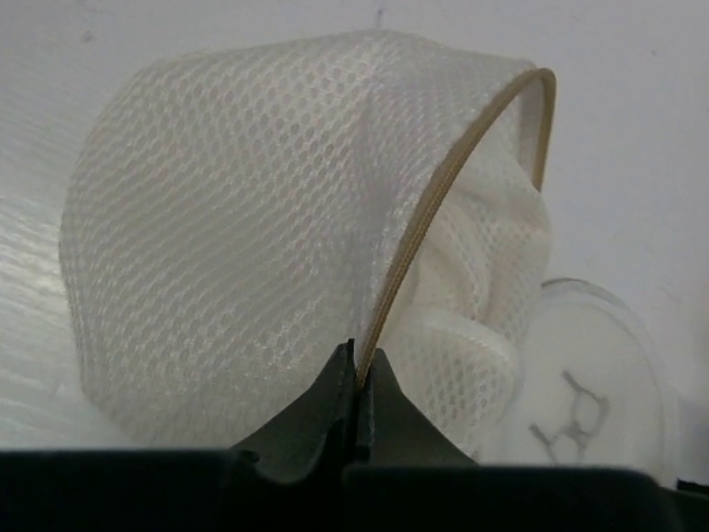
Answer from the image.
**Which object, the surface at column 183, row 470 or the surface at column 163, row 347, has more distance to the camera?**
The surface at column 163, row 347.

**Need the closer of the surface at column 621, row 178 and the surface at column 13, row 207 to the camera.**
The surface at column 13, row 207.

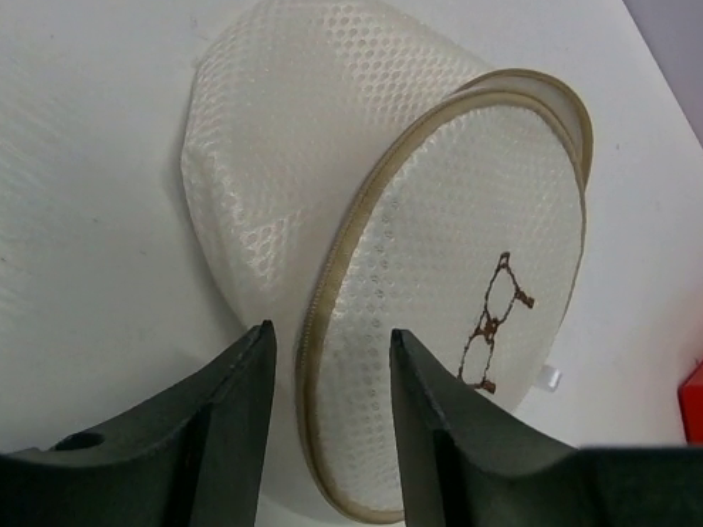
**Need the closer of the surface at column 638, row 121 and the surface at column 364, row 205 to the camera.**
The surface at column 364, row 205.

